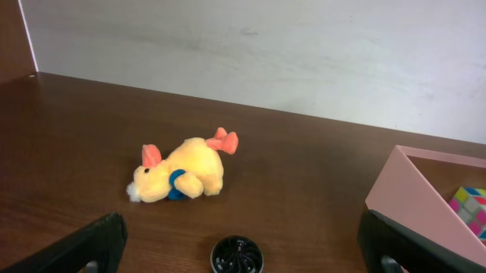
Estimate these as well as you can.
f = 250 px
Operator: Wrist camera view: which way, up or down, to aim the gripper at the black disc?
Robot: down
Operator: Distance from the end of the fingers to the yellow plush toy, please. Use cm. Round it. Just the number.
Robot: 22
